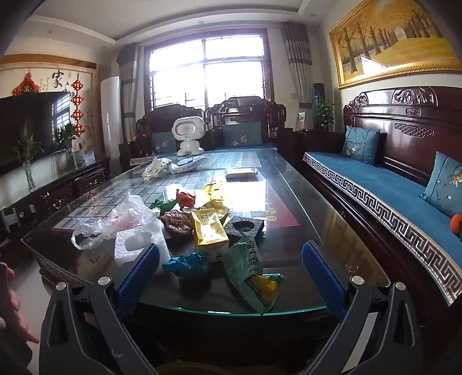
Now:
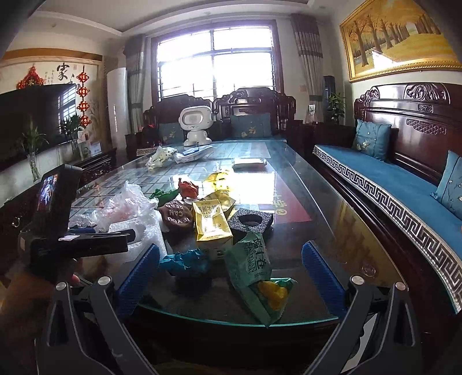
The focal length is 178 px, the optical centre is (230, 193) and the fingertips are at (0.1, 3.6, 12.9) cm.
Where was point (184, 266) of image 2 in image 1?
[189, 266]
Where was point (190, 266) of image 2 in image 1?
[194, 266]
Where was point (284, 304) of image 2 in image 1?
[275, 295]
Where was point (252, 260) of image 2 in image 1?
[246, 258]
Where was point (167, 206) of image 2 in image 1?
[168, 215]
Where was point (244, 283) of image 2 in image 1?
[240, 279]
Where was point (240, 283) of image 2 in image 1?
[237, 279]
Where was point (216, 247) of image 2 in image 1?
[215, 250]
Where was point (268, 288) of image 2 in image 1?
[260, 281]
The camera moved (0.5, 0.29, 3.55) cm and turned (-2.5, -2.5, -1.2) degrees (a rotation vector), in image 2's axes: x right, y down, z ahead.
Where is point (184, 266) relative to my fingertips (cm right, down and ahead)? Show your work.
Match in image 1: (189, 266)
Lens distortion: too large to triangulate
Estimated depth ≈ 17.8 cm
Right of the camera ≈ -5.0 cm
Down from the camera ≈ 7.9 cm
Offset = (right, down, depth) − fingertips = (-5.0, 7.9, 17.8) − (0.1, 3.6, 12.9) = (-5.1, 4.3, 4.9) cm
Between the fingers? no
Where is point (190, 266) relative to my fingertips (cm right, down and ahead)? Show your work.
Match in image 1: (194, 266)
Lens distortion: small
With the camera's turn undone = (194, 266) rotated by (2.5, 2.5, 1.2) degrees = (201, 256)
Shift in x = 201 − 190 = 11 px
Pixels from centre = 201 − 230 = -29 px
Depth = (focal length × move right − pixels from centre × move ahead) / shift = (178 × 0.5 − (-29) × 3.55) / 11 = (89 − (-102.95)) / 11 = 191.95 / 11 = 17.4 cm
Right of the camera ≈ -4.2 cm
Down from the camera ≈ 7.8 cm
Offset = (right, down, depth) − fingertips = (-4.2, 7.8, 17.4) − (0.1, 3.6, 12.9) = (-4.3, 4.2, 4.5) cm
Between the fingers? no
